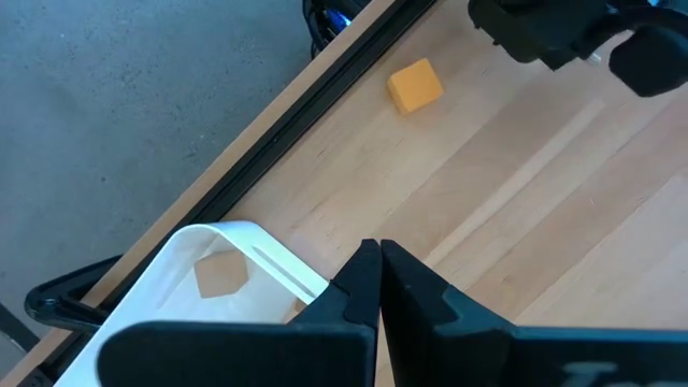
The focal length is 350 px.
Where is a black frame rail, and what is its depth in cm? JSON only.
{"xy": [269, 140], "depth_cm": 28.1}
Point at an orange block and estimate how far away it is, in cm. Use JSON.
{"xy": [415, 85], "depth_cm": 26.1}
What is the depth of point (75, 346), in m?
0.295
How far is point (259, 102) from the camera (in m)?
1.126
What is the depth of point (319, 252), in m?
0.302
